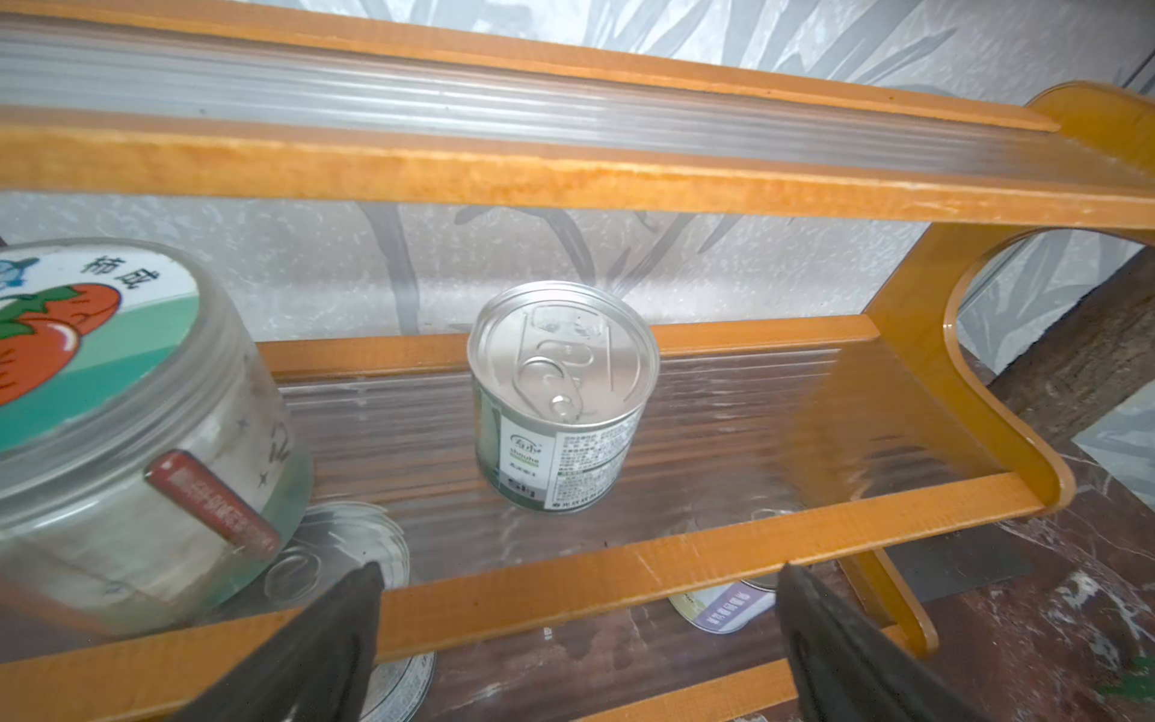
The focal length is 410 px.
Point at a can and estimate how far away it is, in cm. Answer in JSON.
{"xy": [563, 349], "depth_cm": 16.0}
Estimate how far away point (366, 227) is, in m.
0.369
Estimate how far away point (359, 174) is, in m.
0.072
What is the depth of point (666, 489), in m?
0.196
